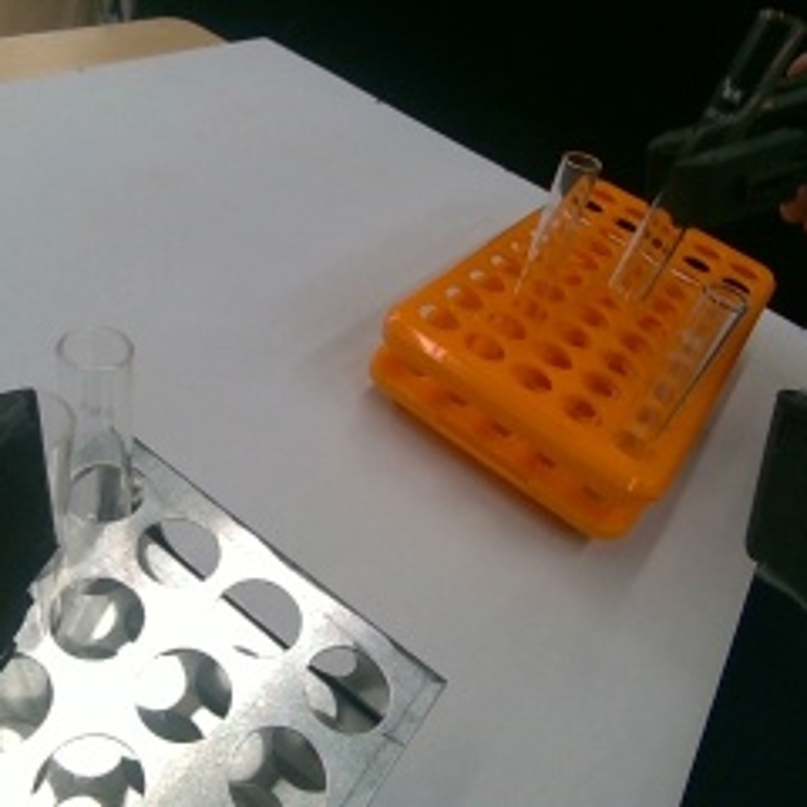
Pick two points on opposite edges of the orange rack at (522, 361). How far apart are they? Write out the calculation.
Actual size ≈ 12.3 cm
Opposite edges: (459, 265), (707, 421)
Size in pixels = √((707 − 459)² + (421 − 265)²) = 293 px
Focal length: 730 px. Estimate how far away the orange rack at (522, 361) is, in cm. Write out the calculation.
Distance from the camera = focal length × actual size / size in pixels = 730 × 12.3 / 293 = 30.6 cm
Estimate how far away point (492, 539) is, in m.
0.28
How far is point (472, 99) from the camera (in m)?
1.15
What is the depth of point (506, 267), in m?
0.35
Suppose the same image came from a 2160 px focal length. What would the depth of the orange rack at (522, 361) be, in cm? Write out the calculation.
Distance from the camera = focal length × actual size / size in pixels = 2160 × 12.3 / 293 = 90.7 cm
